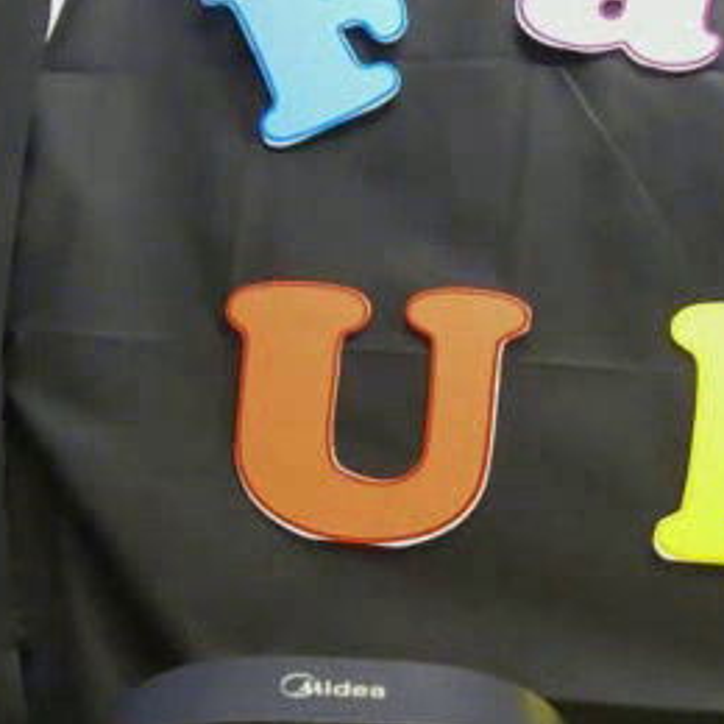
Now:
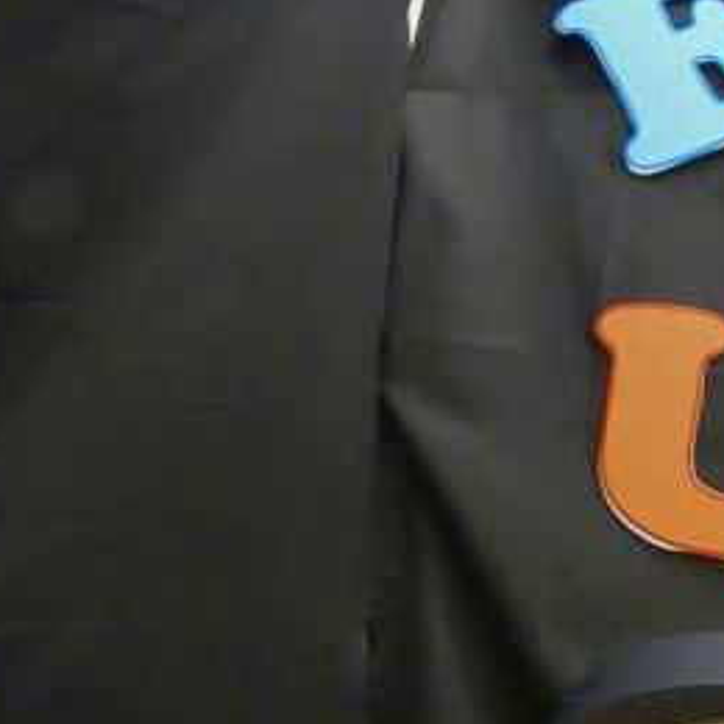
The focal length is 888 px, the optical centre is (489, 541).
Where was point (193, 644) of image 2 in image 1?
out of view
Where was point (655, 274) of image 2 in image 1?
[288, 250]
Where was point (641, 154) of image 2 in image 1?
[277, 126]
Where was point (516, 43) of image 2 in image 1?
[162, 18]
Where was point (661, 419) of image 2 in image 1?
[297, 402]
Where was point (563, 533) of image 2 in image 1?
[204, 530]
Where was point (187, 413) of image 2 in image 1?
out of view
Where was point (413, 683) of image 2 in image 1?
[73, 699]
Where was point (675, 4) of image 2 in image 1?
out of view
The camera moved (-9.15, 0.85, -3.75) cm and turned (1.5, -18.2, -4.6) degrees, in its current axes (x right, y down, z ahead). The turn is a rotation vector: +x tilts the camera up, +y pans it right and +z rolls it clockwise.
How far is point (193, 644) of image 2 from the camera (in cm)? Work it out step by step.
Same point in image 1: out of view, so can't triangulate
Estimated depth ≈ 89.8 cm
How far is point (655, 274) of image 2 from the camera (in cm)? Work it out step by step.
Same point in image 1: (288, 250)
Lens distortion: too large to triangulate
Estimated depth ≈ 96.8 cm
